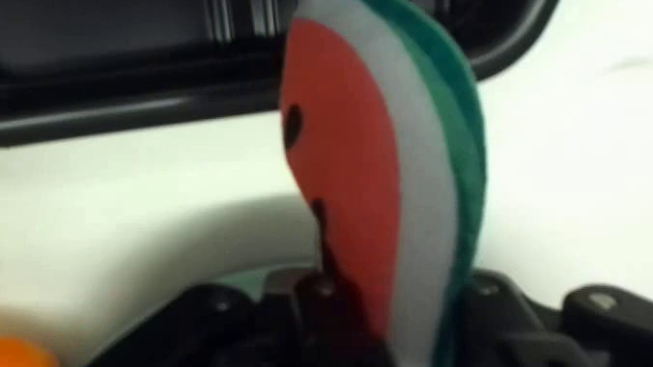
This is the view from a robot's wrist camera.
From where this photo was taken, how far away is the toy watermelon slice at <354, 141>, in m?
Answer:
0.137 m
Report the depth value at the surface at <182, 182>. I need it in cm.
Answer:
29.9 cm
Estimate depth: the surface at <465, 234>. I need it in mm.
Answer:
127 mm
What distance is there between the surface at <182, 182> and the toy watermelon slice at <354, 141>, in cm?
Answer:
17.5 cm
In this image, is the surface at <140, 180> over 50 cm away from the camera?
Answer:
No
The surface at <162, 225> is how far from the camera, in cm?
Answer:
30.6 cm
